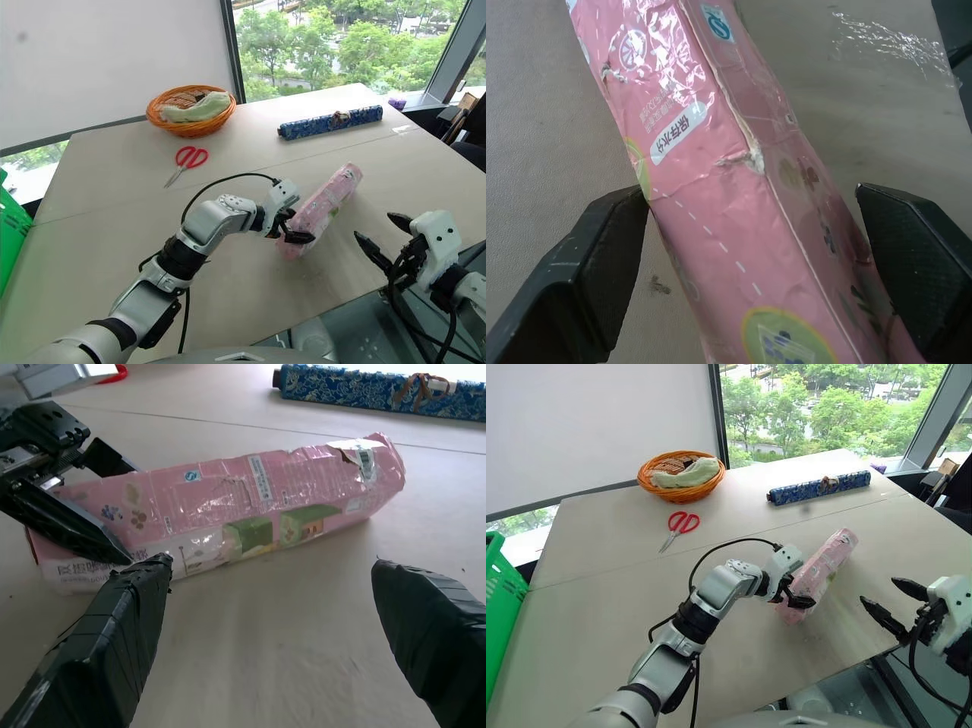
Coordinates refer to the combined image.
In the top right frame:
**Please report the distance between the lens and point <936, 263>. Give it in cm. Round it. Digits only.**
6

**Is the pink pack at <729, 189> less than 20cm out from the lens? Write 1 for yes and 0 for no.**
1

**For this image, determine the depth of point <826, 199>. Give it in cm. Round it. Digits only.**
8

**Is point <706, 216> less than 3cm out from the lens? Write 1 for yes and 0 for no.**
0

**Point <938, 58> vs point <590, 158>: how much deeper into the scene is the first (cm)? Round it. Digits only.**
9

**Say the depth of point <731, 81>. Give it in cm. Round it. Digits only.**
7

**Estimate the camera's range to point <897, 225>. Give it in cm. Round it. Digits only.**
8

